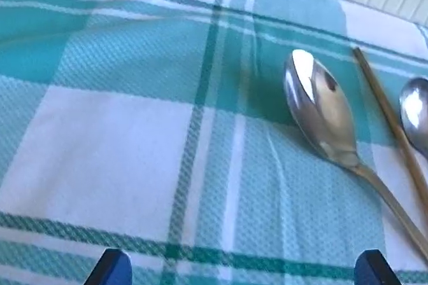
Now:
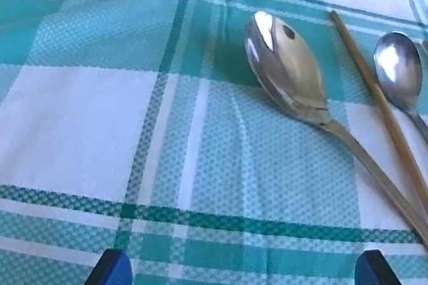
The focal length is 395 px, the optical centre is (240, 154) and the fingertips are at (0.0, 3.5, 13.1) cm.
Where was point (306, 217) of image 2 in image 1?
[340, 259]
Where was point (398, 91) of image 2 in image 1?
[420, 136]
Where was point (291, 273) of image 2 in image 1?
out of view
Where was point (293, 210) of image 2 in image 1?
[329, 252]
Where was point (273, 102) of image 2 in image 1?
[307, 143]
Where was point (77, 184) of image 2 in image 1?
[117, 221]
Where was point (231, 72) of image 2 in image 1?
[266, 109]
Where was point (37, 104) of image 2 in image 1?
[68, 129]
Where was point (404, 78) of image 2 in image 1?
[426, 124]
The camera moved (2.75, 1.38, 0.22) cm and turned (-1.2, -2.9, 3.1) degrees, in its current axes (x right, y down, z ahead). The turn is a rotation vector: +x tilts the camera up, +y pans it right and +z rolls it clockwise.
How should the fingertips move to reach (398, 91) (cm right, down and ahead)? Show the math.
In image 1: (420, 136)
Lens distortion: too large to triangulate
Depth ≈ 21.0 cm
Right of the camera ≈ 9.0 cm
Down from the camera ≈ -3.6 cm
Offset = (right, down, depth) − fingertips = (9.0, -3.6, 21.0) − (0.0, 3.5, 13.1) = (9.0, -7.1, 7.9) cm
Is that point where the fingertips would close? no
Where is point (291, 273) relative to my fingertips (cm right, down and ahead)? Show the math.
In image 1: out of view, so can't triangulate
Depth ≈ 14.6 cm
Right of the camera ≈ 2.0 cm
Down from the camera ≈ 4.6 cm
Offset = (right, down, depth) − fingertips = (2.0, 4.6, 14.6) − (0.0, 3.5, 13.1) = (2.0, 1.1, 1.5) cm
Is that point where the fingertips would close? maybe
